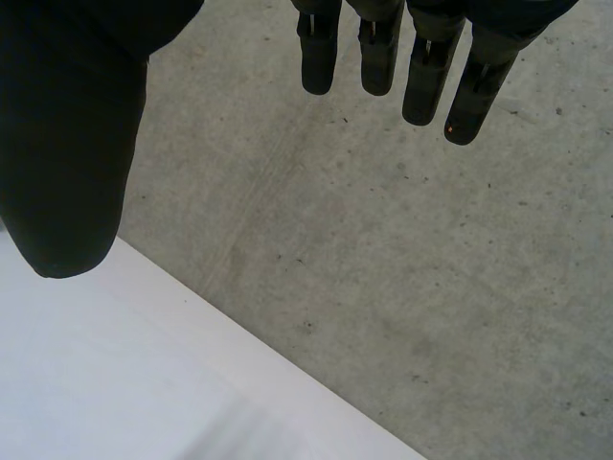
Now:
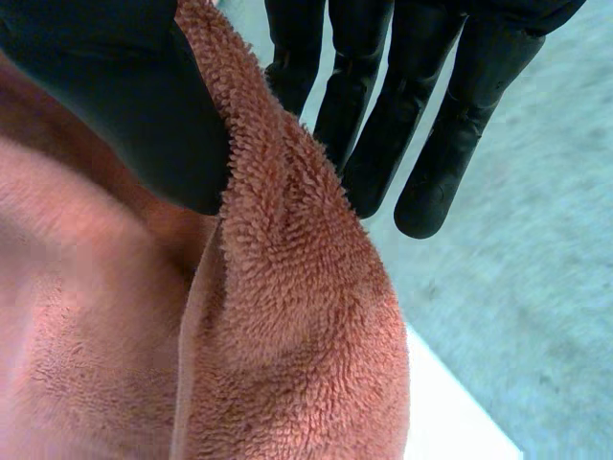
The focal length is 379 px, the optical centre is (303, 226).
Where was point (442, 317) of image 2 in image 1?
[323, 347]
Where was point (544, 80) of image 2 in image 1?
[355, 129]
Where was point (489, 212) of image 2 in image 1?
[339, 243]
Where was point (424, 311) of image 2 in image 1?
[306, 347]
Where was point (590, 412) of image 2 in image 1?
[452, 393]
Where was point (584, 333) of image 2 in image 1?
[433, 328]
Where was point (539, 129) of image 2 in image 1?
[361, 168]
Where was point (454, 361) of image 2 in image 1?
[342, 385]
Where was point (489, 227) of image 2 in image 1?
[342, 257]
